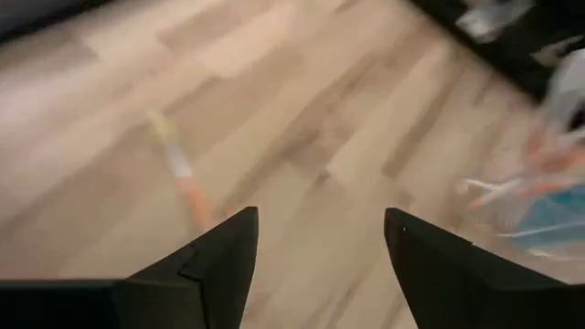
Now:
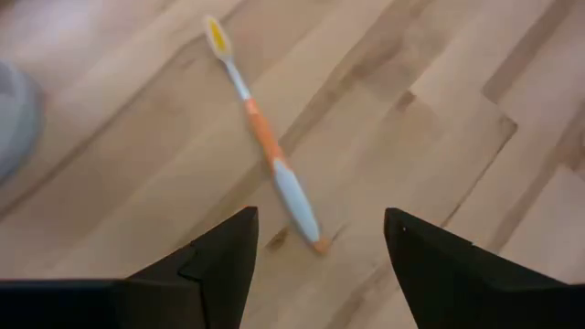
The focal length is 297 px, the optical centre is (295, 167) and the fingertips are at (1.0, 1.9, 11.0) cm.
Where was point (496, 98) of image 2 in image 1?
[393, 176]
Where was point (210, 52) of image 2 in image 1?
[154, 138]
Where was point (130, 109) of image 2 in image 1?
[74, 182]
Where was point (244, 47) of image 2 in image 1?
[185, 134]
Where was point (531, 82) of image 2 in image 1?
[418, 164]
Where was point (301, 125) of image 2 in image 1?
[234, 198]
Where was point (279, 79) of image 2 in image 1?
[215, 160]
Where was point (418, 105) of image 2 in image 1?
[332, 181]
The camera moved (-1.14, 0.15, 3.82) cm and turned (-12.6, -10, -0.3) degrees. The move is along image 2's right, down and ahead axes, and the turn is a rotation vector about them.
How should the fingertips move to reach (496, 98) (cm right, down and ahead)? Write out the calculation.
Same point in image 1: (393, 176)
Lens distortion: small, but the shift is too small to rely on once the turn is undone
Depth: about 24.0 cm
Right of the camera: about 16.5 cm
Down from the camera: about -5.7 cm
From the fingertips = (right, down, depth) - fingertips = (16.5, -5.7, 24.0) - (1.0, 1.9, 11.0) = (15.5, -7.6, 13.0) cm
Would closing now pinch that exact spot? no
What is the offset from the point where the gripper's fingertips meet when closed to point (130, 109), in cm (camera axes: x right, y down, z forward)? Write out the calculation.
Same point in image 1: (74, 182)
Lens distortion: small, but the shift is too small to rely on once the turn is undone
Depth: about 20.4 cm
Right of the camera = (x - centre x) * depth / focal length = (130 - 295) * 20.4 / 297 = -11.3 cm
Down from the camera = (y - centre y) * depth / focal length = (109 - 167) * 20.4 / 297 = -4.0 cm
From the fingertips = (right, down, depth) - fingertips = (-11.3, -4.0, 20.4) - (1.0, 1.9, 11.0) = (-12.3, -5.9, 9.4) cm
Would closing now pinch that exact spot? no
